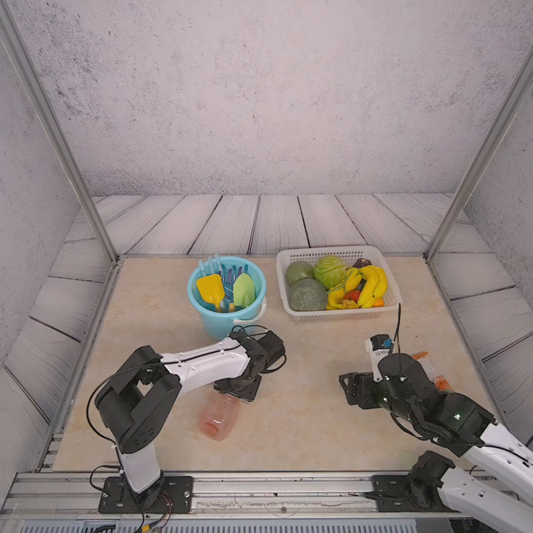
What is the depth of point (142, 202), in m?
1.105
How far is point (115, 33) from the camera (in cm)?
75.8
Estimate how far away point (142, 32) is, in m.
0.759
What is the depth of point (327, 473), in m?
0.775
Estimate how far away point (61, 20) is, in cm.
73.9
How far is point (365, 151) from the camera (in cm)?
97.2
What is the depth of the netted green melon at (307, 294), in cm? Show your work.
Opposite edges: (307, 277), (307, 310)
True size ≈ 9.7 cm
Size in the image = 310 - 277 = 33 px
Focal length ≈ 340 px
Distance from the camera = focal length · true size / size in the image = 340 · 9.7 / 33 = 99.9 cm
